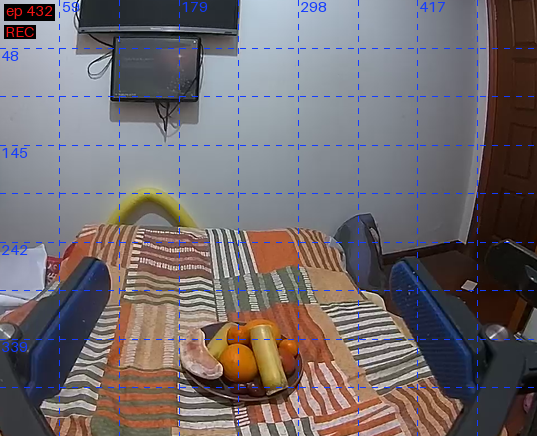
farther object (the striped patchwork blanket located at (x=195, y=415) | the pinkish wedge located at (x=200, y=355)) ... the pinkish wedge
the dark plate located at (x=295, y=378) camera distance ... 19.3 in
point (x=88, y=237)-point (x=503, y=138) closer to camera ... point (x=88, y=237)
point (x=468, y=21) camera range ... 68.2 in
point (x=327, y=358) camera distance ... 21.7 in
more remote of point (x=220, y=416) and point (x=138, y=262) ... point (x=138, y=262)
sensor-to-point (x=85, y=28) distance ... 44.8 in
